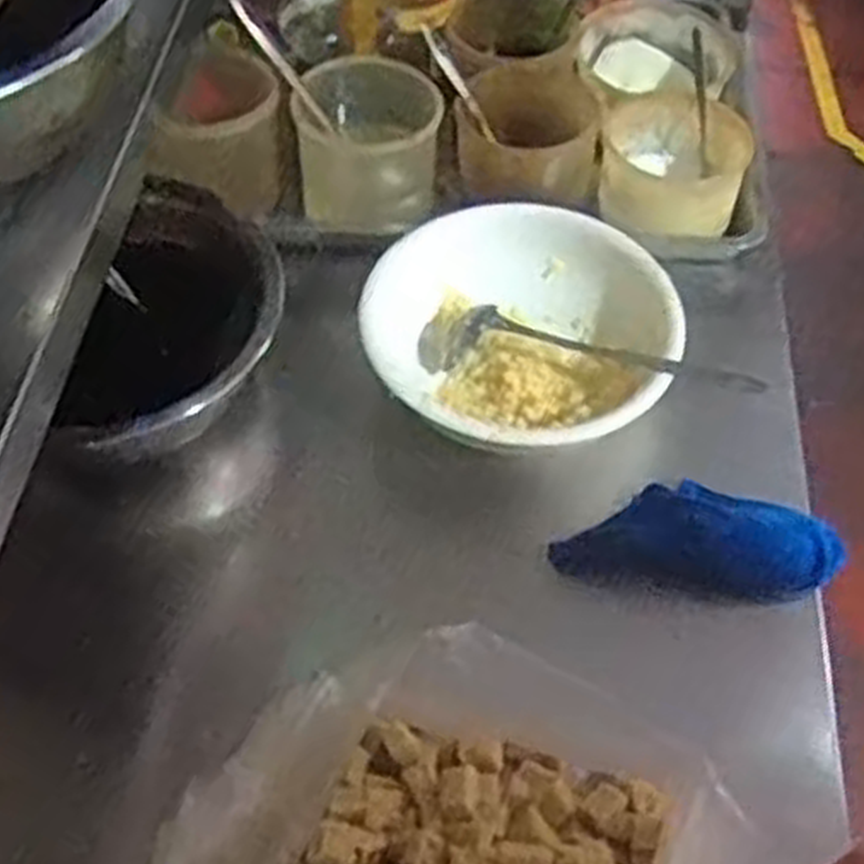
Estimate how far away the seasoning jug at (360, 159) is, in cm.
102.3
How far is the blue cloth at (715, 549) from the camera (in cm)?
86.7
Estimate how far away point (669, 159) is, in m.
1.01
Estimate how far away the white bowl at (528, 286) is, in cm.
92.1
